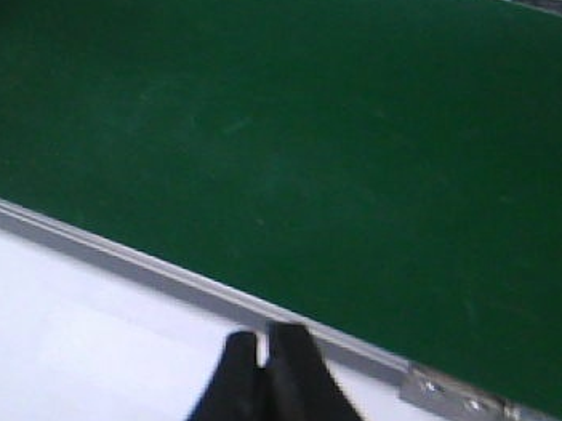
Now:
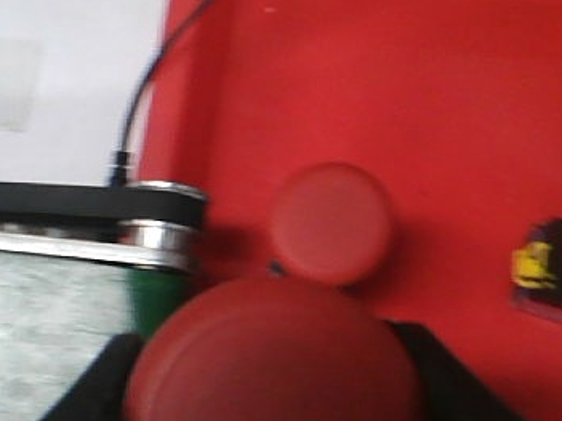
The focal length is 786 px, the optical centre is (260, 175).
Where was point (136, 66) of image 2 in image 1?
out of view
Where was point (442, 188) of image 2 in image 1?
out of view
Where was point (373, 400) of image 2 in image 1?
moved
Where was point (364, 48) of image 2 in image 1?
out of view
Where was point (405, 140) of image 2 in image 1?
out of view
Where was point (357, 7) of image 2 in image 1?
out of view
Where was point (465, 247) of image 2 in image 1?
out of view
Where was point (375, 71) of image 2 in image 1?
out of view
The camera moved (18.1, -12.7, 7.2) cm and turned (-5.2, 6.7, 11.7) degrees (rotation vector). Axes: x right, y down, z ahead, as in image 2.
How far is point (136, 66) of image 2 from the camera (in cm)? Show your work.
Match in image 1: out of view, so can't triangulate
Estimated depth ~ 33.0 cm
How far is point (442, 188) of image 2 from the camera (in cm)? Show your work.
Match in image 1: out of view, so can't triangulate
Estimated depth ~ 31.1 cm
